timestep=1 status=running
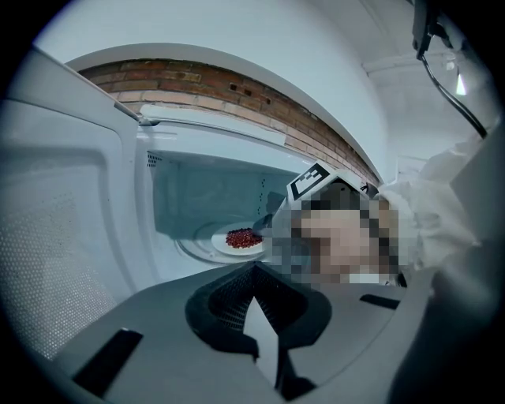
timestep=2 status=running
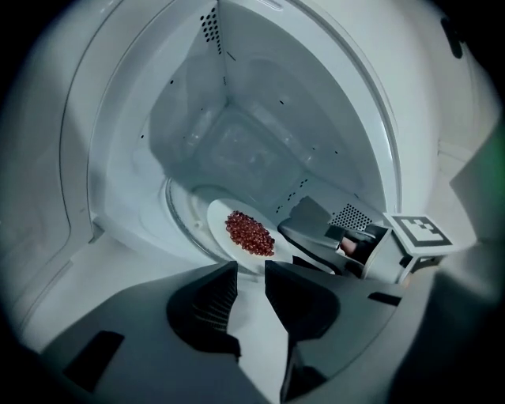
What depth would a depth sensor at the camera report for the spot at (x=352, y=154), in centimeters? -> 13.8 centimeters
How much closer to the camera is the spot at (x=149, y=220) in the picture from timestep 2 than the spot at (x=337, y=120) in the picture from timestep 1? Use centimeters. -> 49.9 centimeters
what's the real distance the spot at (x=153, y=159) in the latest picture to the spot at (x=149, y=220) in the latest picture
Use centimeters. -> 9.7 centimeters
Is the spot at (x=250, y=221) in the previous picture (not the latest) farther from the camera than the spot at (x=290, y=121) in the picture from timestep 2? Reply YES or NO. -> YES
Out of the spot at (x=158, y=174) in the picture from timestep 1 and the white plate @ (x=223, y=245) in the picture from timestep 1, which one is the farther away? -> the white plate @ (x=223, y=245) in the picture from timestep 1
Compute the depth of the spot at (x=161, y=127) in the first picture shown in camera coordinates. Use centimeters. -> 9.5 centimeters
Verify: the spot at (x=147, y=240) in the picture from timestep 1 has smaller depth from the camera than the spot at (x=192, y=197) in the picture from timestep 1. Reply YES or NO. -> YES
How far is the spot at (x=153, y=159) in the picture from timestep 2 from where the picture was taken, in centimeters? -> 13.6 centimeters
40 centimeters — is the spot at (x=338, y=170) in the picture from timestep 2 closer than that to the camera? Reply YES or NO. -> YES
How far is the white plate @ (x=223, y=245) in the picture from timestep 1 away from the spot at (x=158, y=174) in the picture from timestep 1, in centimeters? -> 19.6 centimeters
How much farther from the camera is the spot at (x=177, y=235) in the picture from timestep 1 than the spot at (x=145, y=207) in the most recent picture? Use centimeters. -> 15.5 centimeters
